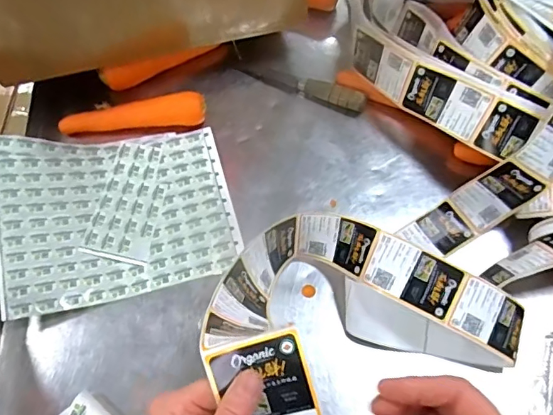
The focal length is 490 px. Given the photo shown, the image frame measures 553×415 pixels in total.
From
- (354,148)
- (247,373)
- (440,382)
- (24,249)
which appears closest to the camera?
(440,382)

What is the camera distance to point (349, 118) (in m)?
0.70

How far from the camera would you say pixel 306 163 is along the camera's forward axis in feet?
2.14

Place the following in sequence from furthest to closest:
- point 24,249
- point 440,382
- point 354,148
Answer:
1. point 354,148
2. point 24,249
3. point 440,382

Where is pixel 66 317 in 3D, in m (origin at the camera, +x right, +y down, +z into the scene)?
(-0.252, 0.133, 0.580)

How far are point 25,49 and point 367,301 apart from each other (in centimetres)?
60.7

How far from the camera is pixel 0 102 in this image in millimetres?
958

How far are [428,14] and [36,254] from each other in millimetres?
589

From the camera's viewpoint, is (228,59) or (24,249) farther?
(228,59)

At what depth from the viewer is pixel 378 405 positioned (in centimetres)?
28.4

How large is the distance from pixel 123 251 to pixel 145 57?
28.7 centimetres

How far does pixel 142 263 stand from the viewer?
60.5 cm

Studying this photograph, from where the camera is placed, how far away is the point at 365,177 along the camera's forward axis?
2.176ft

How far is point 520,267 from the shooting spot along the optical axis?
0.53m

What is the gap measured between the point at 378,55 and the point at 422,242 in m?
0.24

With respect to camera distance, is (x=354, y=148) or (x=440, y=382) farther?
(x=354, y=148)

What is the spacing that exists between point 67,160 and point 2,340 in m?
0.24

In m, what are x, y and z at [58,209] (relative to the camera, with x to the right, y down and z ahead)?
(-0.278, 0.002, 0.620)

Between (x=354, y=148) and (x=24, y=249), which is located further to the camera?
(x=354, y=148)

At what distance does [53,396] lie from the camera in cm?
54.2

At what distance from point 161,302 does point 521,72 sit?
487 mm

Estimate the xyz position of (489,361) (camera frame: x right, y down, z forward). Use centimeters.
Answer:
(23.5, 17.0, 53.6)

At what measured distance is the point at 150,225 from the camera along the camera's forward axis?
0.63 meters
